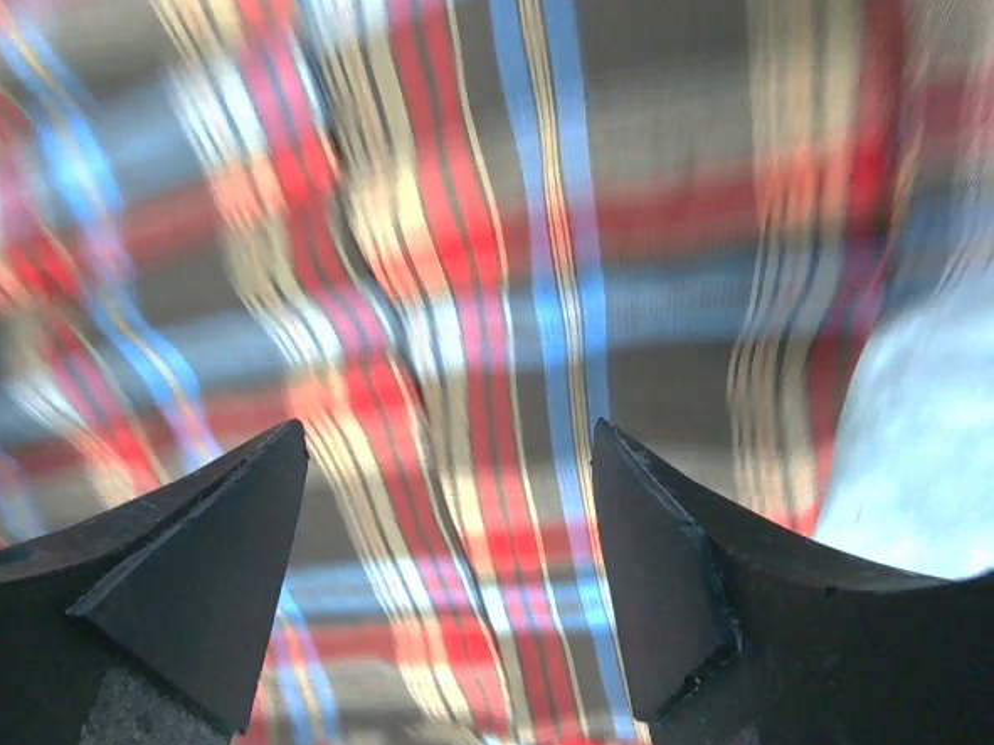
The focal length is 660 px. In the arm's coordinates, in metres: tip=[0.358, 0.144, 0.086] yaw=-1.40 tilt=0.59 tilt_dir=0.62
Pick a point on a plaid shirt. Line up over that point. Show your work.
Plaid shirt: at (446, 211)
Going straight down, the gripper lands at: (518, 340)
Offset right in the picture ≈ -0.024 m
Offset up in the picture ≈ 0.041 m
Picture right, in the arm's axes = (cos(yaw), sin(yaw)) = (cos(-1.40), sin(-1.40)) = (0.170, -0.985)
Picture up, in the arm's axes = (-sin(yaw), cos(yaw)) = (0.985, 0.170)
Move = offset right · picture right + offset up · picture up = -0.024 · (0.170, -0.985) + 0.041 · (0.985, 0.170) = (0.036, 0.031) m
Target = tip + move = (0.358, 0.144) + (0.036, 0.031) = (0.394, 0.175) m
Distance to move = √(0.036² + 0.031²) = 0.048 m
Lined up already (within 0.02 m)? 0.048 ≥ 0.02, so no
